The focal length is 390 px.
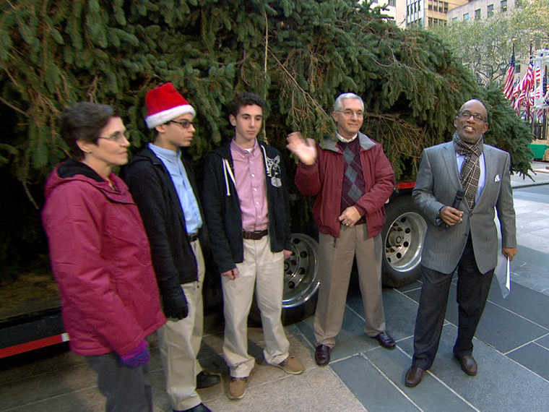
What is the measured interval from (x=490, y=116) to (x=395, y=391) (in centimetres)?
346

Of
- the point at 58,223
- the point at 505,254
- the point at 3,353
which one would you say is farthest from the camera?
the point at 505,254

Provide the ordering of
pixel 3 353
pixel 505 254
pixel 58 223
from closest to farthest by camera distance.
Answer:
1. pixel 58 223
2. pixel 3 353
3. pixel 505 254

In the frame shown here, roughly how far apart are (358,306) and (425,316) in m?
1.26

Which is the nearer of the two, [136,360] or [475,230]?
[136,360]

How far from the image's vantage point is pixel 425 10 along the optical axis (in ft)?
222

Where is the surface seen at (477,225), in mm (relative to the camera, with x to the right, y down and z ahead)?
(1365, 129, 2604)

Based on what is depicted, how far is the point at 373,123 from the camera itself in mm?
3723

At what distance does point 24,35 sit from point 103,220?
102 centimetres

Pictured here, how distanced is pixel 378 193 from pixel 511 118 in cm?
322

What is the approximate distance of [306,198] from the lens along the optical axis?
3.35m

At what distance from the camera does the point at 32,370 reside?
300 cm

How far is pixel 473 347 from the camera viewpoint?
123 inches

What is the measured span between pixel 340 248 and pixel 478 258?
93 centimetres

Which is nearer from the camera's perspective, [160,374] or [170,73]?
[170,73]

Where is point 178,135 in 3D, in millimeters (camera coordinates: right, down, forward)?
(-553, -407, 2232)

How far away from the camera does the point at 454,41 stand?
31.4 m

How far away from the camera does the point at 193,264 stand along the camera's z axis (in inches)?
89.4

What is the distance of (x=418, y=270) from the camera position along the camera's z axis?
438 centimetres

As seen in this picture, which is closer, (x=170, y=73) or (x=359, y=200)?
(x=170, y=73)

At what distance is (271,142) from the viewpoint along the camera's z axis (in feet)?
10.6

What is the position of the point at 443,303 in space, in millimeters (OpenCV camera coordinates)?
(1186, 683, 2719)

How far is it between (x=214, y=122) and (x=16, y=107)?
1.06 meters
